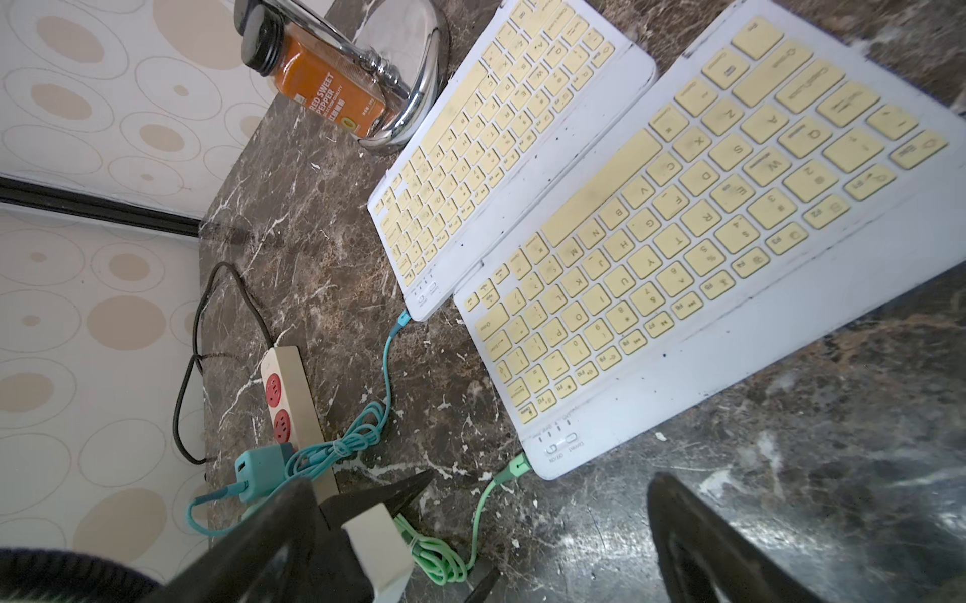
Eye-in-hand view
Quick one: the orange spice bottle relative to the gripper fingertips, in centimeters, axes x right, y down, z forward?
(-13.5, -21.9, 17.5)
Report the 3D vector pointing from the gripper's fingertips to the cream power strip. Axes: x right, y down, z forward. Units: centimeters.
(-23.8, 3.2, 31.0)
